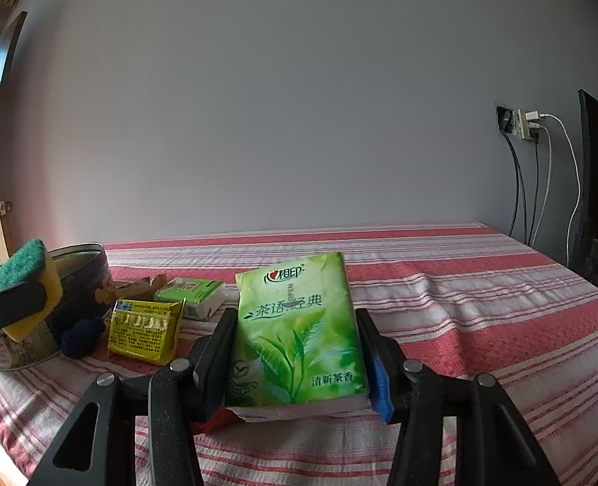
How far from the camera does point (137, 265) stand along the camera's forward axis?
41.1 centimetres

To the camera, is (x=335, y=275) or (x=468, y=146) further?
(x=468, y=146)

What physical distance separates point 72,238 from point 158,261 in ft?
1.687

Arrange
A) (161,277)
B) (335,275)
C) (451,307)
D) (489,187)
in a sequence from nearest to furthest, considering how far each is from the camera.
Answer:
(335,275) → (451,307) → (161,277) → (489,187)

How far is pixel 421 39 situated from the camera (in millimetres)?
423

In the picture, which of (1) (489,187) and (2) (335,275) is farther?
(1) (489,187)

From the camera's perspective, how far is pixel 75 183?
561mm

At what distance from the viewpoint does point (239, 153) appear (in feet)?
1.737

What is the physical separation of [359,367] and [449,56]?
691mm

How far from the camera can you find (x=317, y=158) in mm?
526

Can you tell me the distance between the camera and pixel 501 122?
1.528ft

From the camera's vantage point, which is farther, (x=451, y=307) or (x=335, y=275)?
(x=451, y=307)

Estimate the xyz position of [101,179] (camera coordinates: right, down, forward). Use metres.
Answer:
(-0.541, -0.177, 0.556)

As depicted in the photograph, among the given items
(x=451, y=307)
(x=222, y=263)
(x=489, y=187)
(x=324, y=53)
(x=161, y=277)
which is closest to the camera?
(x=451, y=307)

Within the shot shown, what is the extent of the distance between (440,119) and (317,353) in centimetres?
59.7

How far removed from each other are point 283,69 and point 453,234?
18.97 inches

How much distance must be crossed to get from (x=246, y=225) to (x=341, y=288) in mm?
493

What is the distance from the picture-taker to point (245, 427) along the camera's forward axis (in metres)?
0.122

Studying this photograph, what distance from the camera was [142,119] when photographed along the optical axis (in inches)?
19.96

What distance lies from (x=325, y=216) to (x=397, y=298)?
1.087 feet

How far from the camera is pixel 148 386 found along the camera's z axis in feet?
0.213

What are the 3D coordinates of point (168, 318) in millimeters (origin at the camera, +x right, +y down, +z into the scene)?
(-102, 59, 181)

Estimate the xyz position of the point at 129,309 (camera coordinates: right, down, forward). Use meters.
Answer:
(-0.144, 0.056, 0.183)
